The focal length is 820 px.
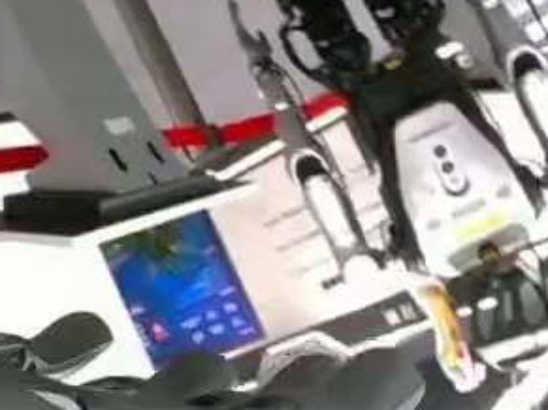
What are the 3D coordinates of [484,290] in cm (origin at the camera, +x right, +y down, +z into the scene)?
(50.0, 20.3, 202.2)

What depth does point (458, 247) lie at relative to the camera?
193.4cm

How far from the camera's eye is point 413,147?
1.929m

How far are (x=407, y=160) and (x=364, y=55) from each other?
302mm

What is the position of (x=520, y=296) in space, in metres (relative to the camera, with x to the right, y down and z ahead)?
(0.576, 0.213, 1.994)

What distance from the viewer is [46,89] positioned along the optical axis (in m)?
1.314

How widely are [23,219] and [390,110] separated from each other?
3.403 feet

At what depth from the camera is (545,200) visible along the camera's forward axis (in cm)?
197.0

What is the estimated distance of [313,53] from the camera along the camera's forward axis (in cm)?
210.9

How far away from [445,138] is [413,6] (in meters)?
0.362

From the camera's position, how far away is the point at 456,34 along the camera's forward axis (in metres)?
2.124

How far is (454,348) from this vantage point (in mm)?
2032

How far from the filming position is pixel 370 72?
2037mm

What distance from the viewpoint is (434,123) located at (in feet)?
6.331

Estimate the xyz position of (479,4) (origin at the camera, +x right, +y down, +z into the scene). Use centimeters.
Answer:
(49.9, -49.6, 203.2)

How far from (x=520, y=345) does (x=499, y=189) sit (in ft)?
1.236
